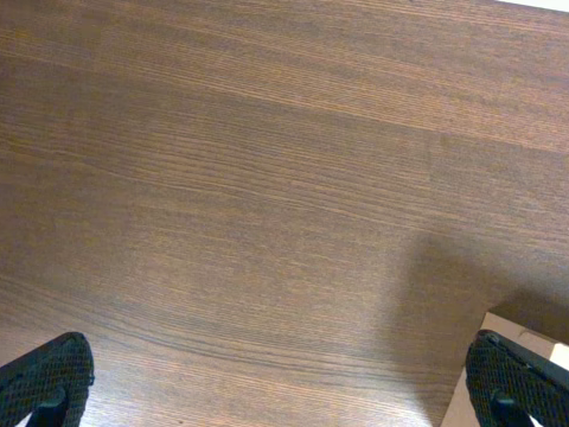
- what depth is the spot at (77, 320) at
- ~0.393 m
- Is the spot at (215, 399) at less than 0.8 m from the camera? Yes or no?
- Yes
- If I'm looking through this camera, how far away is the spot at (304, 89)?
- ~0.405 m
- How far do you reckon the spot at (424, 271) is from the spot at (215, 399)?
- ~0.250 m
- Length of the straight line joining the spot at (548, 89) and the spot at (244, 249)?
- ~0.361 m
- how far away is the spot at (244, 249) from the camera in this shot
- ~0.396 m
